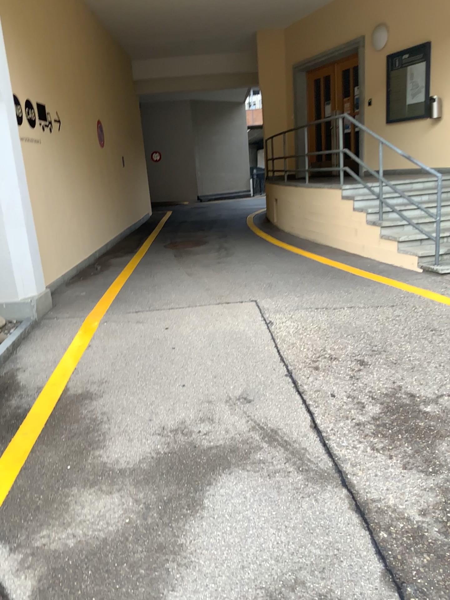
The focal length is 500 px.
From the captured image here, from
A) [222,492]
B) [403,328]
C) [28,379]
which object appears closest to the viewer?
[222,492]

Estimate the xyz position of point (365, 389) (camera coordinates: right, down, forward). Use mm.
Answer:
(902, 609, 3170)

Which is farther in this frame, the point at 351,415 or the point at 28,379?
the point at 28,379

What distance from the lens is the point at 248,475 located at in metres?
2.45

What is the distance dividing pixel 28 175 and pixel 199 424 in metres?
3.23

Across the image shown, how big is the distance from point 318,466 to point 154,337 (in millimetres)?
2194

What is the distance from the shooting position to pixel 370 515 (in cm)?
212

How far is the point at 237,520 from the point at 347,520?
47 centimetres

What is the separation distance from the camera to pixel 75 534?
218 cm

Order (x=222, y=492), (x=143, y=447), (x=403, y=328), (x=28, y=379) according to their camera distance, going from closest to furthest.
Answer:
(x=222, y=492) → (x=143, y=447) → (x=28, y=379) → (x=403, y=328)

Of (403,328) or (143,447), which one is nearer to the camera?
(143,447)

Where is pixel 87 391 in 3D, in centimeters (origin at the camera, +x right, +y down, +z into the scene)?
(-96, 69, 348)

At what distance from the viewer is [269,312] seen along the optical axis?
15.4 ft

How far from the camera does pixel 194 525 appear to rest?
2.16 m

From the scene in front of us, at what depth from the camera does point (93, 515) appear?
89.9 inches

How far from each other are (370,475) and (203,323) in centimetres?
242

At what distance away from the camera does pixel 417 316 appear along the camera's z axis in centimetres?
432

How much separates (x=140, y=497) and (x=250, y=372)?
54.0 inches

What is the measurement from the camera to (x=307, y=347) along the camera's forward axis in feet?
12.7

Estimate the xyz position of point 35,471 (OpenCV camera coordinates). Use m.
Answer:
(-1.01, 0.95, 2.65)

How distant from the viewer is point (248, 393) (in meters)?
3.27

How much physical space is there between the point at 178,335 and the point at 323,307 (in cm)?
141

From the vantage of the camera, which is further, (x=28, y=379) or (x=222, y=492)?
(x=28, y=379)
